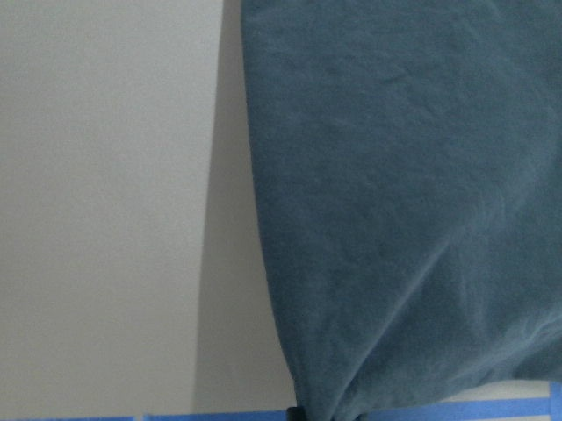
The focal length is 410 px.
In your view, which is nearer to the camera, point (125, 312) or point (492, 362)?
point (125, 312)

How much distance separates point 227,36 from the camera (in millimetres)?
210

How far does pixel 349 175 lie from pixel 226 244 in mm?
70

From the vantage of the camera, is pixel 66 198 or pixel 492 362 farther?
pixel 492 362

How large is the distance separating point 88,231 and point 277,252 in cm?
8.3

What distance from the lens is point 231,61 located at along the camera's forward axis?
0.209m

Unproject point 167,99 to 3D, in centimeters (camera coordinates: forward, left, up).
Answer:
(19.6, 5.5, 5.5)

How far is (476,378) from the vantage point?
21.9cm

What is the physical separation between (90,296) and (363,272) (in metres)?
0.122

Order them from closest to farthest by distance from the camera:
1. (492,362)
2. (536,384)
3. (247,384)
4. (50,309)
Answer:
1. (50,309)
2. (247,384)
3. (492,362)
4. (536,384)

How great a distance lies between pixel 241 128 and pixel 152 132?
0.043 m

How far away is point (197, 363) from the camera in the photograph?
18.6 cm

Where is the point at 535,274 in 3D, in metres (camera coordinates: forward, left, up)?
(0.227, -0.142, -0.034)

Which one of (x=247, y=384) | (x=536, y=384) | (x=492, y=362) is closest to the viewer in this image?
(x=247, y=384)

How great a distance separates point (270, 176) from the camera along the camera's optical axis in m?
0.194

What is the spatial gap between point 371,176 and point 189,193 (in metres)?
0.091

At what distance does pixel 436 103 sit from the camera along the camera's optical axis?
9.09 inches

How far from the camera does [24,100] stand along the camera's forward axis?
17.7cm

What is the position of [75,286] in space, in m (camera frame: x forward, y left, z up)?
(0.175, 0.088, -0.032)

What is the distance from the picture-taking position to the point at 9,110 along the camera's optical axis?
17.5 cm

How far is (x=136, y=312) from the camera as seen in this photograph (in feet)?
0.594

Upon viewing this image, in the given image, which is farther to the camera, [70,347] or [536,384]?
[536,384]

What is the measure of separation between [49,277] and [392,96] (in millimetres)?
190
